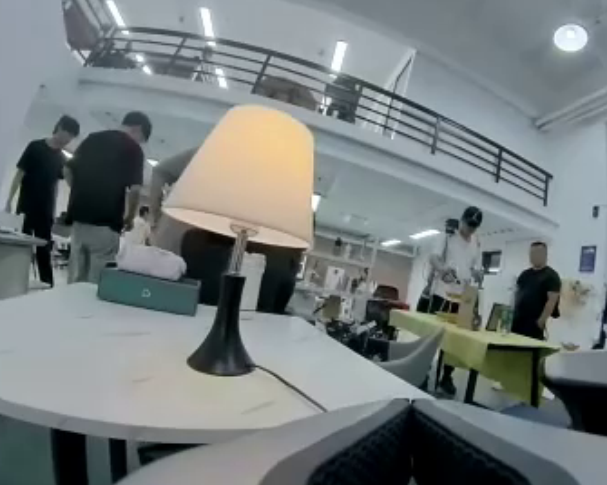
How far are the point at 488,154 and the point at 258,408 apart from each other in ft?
15.265

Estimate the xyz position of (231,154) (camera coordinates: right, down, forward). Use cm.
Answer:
(-8.9, -10.4, 34.3)

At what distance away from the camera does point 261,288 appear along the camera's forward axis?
138.7 cm

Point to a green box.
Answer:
(147,286)

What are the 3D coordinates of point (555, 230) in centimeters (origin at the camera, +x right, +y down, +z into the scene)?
(408.1, -31.0, 326.9)

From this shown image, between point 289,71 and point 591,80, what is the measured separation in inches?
184.64

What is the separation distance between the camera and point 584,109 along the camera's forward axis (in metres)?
2.689

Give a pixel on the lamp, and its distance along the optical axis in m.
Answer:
[241, 178], 0.330 m

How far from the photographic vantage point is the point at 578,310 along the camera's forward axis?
98.86 inches

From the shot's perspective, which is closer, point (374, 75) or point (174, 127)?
point (174, 127)

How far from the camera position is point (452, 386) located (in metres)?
2.040

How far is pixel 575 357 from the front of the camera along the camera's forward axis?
0.119 metres

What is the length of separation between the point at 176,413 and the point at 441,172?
12.572 ft

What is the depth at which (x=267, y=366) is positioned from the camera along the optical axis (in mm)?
420

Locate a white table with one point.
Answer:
(46, 359)

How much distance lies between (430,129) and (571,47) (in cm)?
244.5

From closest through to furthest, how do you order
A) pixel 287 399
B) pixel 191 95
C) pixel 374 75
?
pixel 287 399
pixel 191 95
pixel 374 75

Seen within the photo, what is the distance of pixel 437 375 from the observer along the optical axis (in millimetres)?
2130

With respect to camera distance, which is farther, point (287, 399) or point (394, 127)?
point (394, 127)

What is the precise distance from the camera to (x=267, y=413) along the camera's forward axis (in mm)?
269
